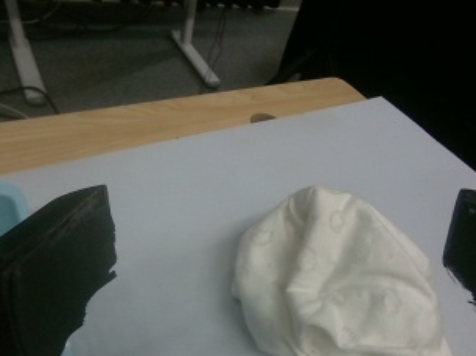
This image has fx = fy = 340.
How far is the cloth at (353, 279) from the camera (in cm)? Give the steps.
Real span ≈ 14.0 cm
Edges: (234, 279), (430, 279)
Span in the image = 430 - 234 = 196 px
Depth = focal length * real span / span in the image = 340 * 14.0 / 196 = 24.3 cm
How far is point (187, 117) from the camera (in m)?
0.451
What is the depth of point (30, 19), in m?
1.581
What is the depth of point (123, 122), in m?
0.415
